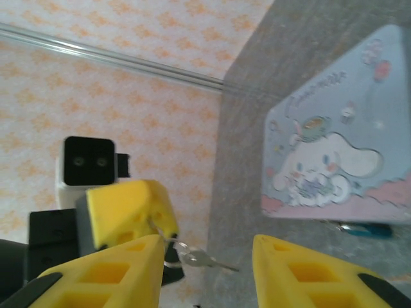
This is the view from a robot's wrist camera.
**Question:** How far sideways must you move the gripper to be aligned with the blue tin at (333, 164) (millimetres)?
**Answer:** 96 millimeters to the right.

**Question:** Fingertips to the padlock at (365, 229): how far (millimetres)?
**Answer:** 177 millimeters.

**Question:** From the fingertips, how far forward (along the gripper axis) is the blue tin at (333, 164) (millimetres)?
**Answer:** 100 millimeters.

